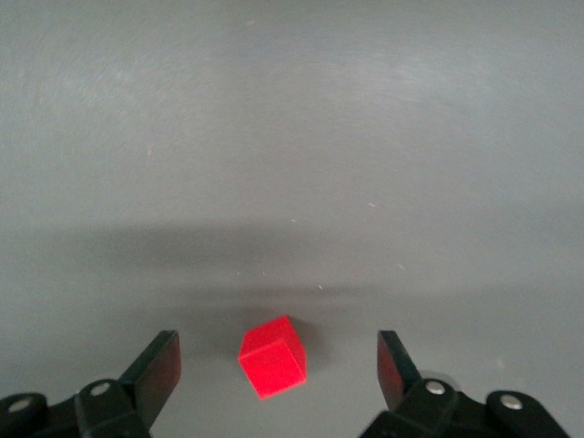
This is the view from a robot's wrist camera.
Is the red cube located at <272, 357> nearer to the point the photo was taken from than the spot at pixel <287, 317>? Yes.
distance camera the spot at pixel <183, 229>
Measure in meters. Roughly 0.249 meters.
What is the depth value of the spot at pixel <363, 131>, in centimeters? Roughly 23.6 centimeters.
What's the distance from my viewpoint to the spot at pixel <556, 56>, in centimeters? Roughly 22.7 centimeters.
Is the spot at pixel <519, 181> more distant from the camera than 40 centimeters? No.
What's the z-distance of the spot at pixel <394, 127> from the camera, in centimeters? Roughly 23.5 centimeters.
